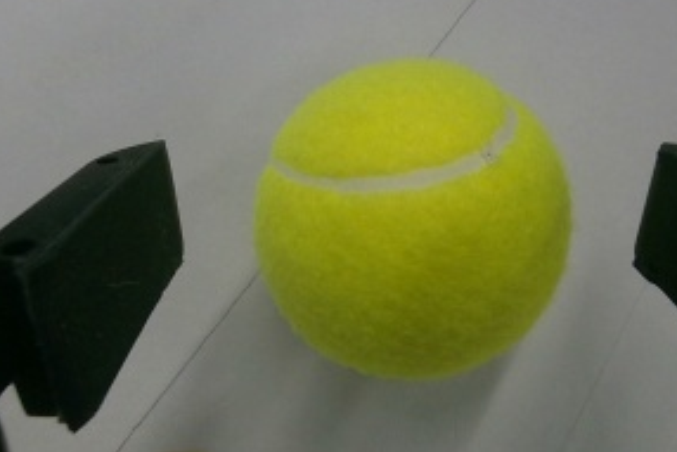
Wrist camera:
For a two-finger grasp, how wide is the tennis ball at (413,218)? 5.8 centimeters, roughly.
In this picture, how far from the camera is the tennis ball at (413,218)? 8.1 centimeters.
